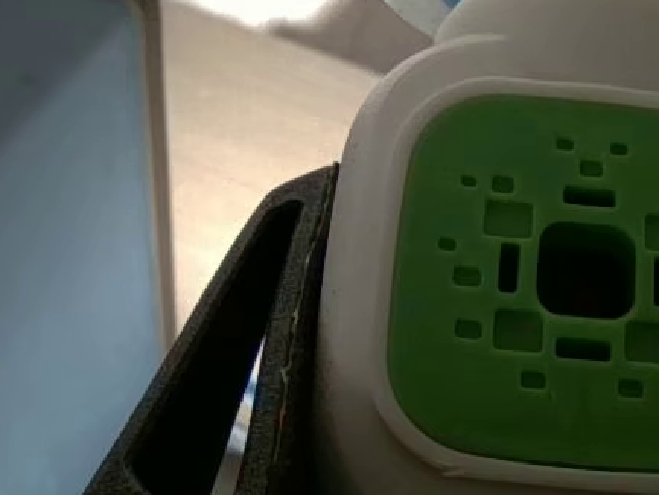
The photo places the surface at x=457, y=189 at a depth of 0.10m.
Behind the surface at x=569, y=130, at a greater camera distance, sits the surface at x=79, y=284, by 1.27m.
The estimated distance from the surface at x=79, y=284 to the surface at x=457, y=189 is 1.31m.
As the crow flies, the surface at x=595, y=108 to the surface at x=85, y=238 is 1.28m.
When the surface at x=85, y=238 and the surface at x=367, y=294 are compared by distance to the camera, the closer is the surface at x=367, y=294.
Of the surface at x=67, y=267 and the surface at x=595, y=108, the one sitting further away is the surface at x=67, y=267.
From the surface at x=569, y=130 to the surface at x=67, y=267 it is 1.27m.
